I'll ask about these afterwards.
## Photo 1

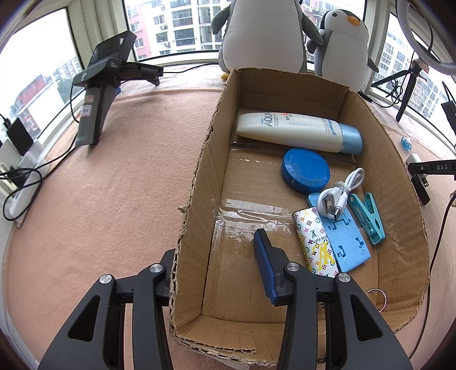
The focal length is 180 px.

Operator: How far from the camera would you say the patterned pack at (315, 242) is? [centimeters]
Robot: 11.0 centimetres
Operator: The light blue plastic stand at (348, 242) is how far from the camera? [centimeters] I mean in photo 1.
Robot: 11.0 centimetres
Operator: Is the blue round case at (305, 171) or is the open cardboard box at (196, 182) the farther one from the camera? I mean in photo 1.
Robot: the blue round case
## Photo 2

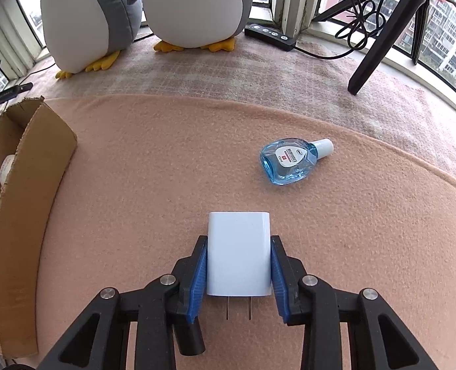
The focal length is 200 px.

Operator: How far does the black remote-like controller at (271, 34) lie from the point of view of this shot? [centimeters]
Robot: 20.0 centimetres
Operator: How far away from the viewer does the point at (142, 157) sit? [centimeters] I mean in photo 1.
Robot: 18.5 centimetres
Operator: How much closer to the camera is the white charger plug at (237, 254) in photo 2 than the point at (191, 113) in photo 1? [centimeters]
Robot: 12.5 centimetres
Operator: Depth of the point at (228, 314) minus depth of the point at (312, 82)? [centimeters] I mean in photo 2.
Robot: -6.9 centimetres
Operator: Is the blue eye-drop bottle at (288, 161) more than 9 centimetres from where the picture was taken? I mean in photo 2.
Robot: yes
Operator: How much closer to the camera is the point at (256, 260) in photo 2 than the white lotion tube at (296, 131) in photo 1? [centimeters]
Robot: 5.5 centimetres
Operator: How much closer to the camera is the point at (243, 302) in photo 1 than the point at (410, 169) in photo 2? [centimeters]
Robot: 3.2 centimetres
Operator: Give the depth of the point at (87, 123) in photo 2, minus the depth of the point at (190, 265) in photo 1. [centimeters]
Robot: 9.1 centimetres
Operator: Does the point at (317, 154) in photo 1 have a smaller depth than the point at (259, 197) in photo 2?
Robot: no
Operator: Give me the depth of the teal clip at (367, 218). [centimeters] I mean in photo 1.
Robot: 11.6 centimetres
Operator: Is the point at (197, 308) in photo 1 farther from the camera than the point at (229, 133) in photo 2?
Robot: no
